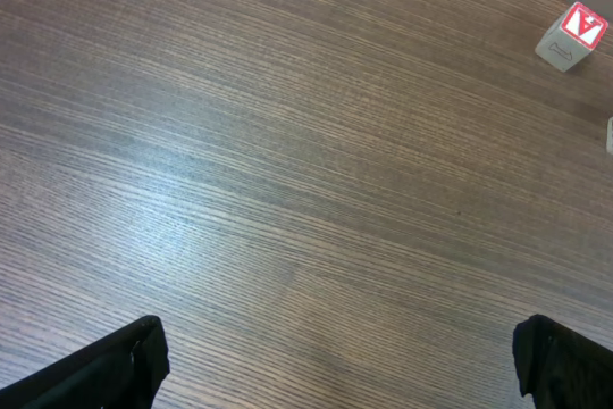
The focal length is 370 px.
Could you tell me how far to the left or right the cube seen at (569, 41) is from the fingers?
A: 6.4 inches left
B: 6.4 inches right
B
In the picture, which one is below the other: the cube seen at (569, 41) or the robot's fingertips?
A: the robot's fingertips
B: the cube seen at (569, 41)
A
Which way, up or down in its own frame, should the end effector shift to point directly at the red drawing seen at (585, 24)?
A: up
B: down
A
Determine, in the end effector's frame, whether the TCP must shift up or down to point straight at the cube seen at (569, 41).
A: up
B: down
A
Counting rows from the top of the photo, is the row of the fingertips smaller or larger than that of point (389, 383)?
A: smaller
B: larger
A
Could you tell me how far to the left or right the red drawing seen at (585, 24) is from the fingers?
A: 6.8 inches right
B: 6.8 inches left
A
